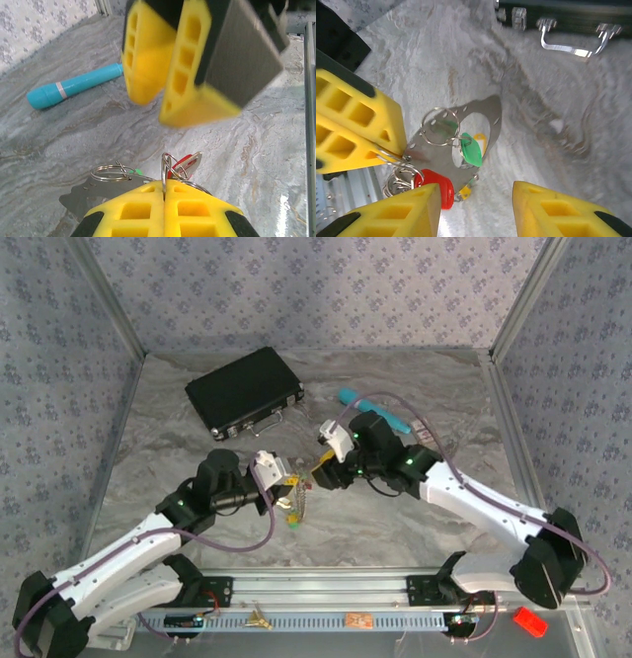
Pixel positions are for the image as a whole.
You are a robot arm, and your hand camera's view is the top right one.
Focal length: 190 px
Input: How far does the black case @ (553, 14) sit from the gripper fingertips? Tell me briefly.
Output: About 33.1 centimetres from the black case @ (553, 14).
